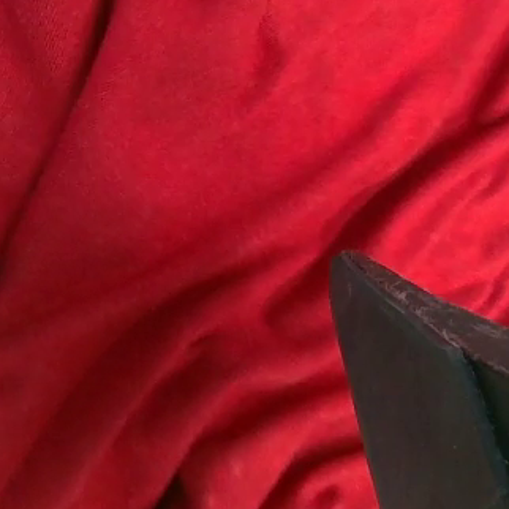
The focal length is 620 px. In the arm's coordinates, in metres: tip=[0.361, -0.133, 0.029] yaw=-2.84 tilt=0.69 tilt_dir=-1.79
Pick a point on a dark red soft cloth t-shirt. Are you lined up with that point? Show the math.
Dark red soft cloth t-shirt: pixel (174, 52)
Spot straight below the gripper: (140, 238)
Error right in the picture ≈ 0.009 m
Error up in the picture ≈ 0.046 m
Picture right, in the arm's axes = (cos(yaw), sin(yaw)) = (cos(-2.84), sin(-2.84)) = (-0.955, -0.297)
Picture up, in the arm's axes = (-sin(yaw), cos(yaw)) = (0.297, -0.955)
Move = error right × picture right + error up × picture up = 0.009 × (-0.955, -0.297) + 0.046 × (0.297, -0.955) = (0.005, -0.047) m
Target = tip + move = (0.361, -0.133) + (0.005, -0.047) = (0.366, -0.180) m
Length of the move = √(0.005² + (-0.047)²) = 0.047 m
Lined up (within 0.02 m)? 0.047 ≥ 0.02, so no
